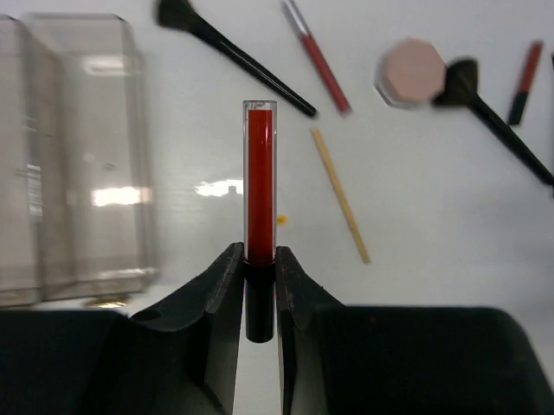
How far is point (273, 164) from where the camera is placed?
12.4 centimetres

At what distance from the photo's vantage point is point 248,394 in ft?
1.114

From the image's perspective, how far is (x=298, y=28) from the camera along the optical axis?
0.344 meters

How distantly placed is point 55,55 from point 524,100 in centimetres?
49.2

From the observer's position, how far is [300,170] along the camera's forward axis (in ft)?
1.145

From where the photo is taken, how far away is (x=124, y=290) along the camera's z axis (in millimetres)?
323

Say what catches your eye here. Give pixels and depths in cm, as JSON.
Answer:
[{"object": "black brush", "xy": [235, 56], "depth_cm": 33.0}]

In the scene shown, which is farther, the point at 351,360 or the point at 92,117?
the point at 92,117

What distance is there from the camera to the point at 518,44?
387 mm

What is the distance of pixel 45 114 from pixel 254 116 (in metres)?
0.292

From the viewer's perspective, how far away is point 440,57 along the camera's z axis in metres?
0.343

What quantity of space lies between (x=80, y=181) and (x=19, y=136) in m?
0.068

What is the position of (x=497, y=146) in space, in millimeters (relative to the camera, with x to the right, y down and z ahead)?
(256, -76, 382)

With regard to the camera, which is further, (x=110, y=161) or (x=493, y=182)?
(x=493, y=182)

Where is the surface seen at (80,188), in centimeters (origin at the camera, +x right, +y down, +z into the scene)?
(-18.2, -2.4, 31.8)

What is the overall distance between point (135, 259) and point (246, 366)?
0.501ft

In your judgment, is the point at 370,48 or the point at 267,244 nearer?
the point at 267,244

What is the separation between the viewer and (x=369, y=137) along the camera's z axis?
360mm
